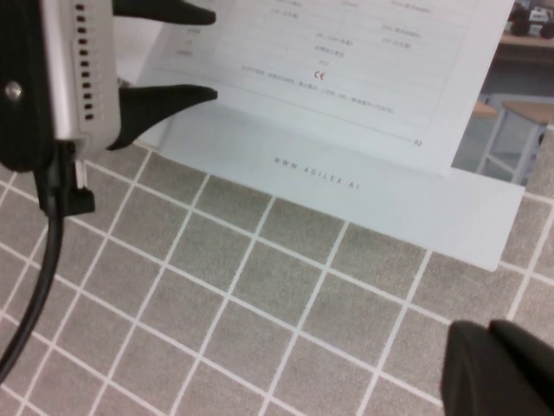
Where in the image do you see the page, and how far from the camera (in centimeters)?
(363,51), 31.2 centimeters

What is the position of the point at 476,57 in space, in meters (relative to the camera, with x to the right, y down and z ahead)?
(0.113, -0.091, 0.298)

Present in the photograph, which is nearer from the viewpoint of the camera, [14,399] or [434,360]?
[434,360]

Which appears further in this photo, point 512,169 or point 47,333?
point 47,333

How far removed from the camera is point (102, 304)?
340mm

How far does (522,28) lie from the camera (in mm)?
297

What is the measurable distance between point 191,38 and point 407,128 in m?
0.15

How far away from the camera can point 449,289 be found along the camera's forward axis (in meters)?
0.28

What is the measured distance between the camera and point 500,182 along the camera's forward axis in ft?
0.92

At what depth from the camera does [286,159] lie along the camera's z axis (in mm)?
313

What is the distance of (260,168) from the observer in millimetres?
317

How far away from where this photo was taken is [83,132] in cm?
15.9

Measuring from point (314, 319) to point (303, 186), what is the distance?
0.08 m

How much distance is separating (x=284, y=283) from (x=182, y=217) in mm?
82

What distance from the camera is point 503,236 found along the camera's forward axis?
0.890ft

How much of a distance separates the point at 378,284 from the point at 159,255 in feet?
0.46

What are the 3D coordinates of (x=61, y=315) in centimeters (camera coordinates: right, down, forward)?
(-14.0, 6.2, 34.7)
